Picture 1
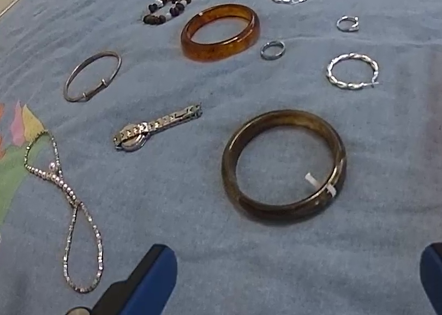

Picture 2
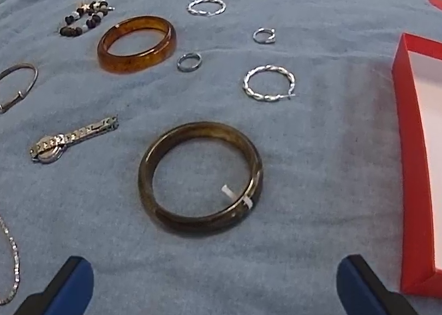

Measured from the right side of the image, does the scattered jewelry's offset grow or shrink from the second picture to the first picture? shrink
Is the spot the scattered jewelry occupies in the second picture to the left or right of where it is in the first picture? left
